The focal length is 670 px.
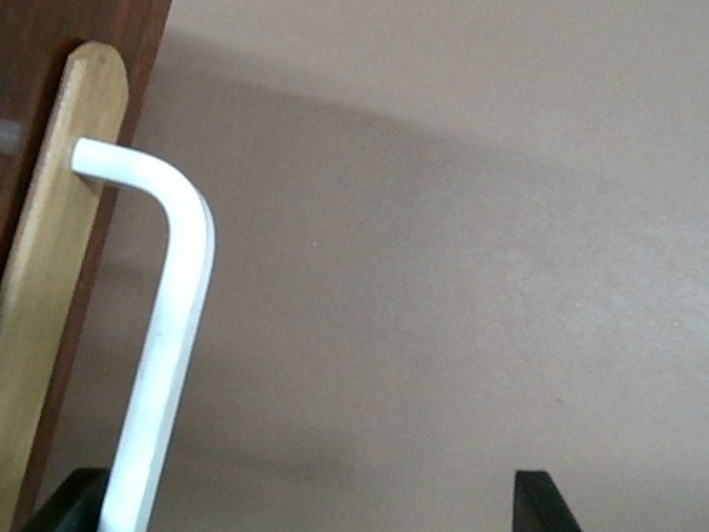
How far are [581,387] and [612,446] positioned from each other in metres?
0.028

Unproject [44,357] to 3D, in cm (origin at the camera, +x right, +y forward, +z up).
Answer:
(-6.5, 14.0, -1.9)

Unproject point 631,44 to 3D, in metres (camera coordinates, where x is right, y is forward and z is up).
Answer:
(0.128, 0.306, 0.102)

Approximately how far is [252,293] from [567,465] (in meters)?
0.155

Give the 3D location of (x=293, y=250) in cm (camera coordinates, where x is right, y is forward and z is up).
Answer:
(-2.7, 29.6, 0.7)

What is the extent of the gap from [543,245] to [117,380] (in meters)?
0.195

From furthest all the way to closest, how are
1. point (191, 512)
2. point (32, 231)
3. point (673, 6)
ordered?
1. point (673, 6)
2. point (191, 512)
3. point (32, 231)

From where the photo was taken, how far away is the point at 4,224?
0.409 ft

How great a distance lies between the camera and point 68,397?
28.9 centimetres

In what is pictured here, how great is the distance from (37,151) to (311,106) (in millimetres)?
183

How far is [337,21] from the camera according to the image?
0.999 feet

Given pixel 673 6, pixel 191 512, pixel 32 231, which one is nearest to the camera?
pixel 32 231

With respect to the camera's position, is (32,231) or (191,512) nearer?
(32,231)

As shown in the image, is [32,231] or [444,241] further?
[444,241]

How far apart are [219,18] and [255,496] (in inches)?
8.37

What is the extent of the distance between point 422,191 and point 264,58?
0.307ft

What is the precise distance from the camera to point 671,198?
0.300 m

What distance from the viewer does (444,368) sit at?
0.963 ft

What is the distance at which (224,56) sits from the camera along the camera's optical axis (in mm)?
302

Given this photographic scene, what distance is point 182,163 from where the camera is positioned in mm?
298

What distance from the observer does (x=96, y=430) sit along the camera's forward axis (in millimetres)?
287

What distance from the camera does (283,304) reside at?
0.966 feet

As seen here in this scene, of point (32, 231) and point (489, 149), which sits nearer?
point (32, 231)
